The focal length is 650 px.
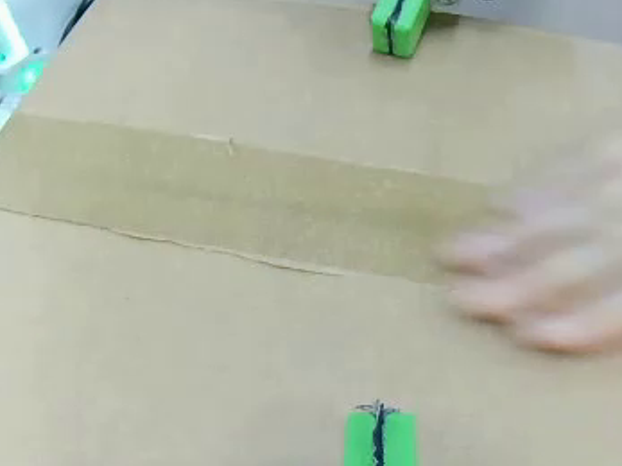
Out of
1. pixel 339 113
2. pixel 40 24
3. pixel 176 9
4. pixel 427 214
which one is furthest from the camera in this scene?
pixel 40 24

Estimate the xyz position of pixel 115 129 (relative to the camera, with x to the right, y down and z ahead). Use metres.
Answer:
(-0.070, -0.037, 0.225)

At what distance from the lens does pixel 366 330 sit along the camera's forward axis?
6.80 inches

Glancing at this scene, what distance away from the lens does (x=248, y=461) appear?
15.1cm

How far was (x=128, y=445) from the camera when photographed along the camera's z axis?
154 millimetres

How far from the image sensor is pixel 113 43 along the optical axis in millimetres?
263

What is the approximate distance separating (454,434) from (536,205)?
0.273 feet

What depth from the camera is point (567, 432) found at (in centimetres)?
15.1

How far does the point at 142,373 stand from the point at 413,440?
0.262ft

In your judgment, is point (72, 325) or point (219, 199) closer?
point (72, 325)

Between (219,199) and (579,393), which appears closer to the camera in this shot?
(579,393)

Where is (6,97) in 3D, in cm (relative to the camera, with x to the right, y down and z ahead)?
(-32.2, -14.5, 62.7)

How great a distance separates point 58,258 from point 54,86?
88 millimetres

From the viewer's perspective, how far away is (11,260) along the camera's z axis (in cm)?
19.0

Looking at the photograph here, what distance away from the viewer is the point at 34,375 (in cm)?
16.6

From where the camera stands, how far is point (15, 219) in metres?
0.20

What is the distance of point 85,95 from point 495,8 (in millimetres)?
336

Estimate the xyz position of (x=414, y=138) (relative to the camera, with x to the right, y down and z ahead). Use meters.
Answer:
(0.037, -0.034, 0.229)

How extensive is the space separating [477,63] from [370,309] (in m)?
0.12

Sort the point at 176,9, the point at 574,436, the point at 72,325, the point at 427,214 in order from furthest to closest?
the point at 176,9, the point at 427,214, the point at 72,325, the point at 574,436

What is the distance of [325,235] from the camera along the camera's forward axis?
0.669 feet

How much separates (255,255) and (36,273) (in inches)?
2.68
